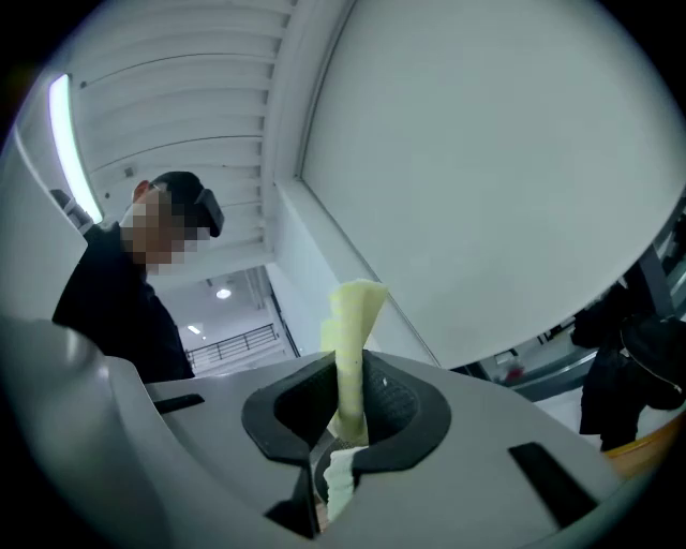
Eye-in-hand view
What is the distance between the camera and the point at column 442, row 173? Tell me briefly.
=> 46.7 cm from the camera.
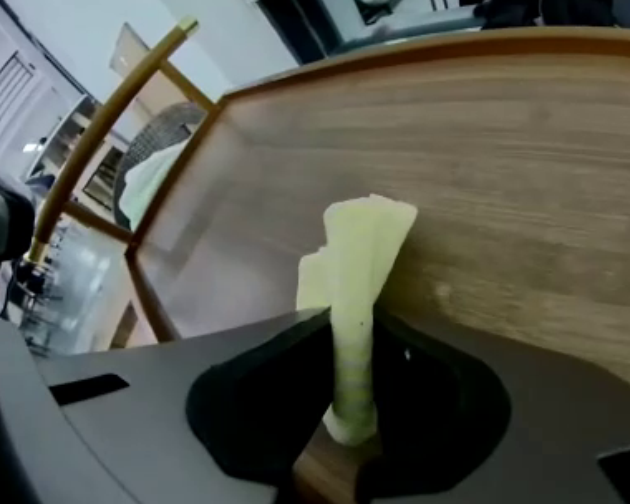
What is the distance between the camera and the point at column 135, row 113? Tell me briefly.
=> 126.4 cm from the camera.
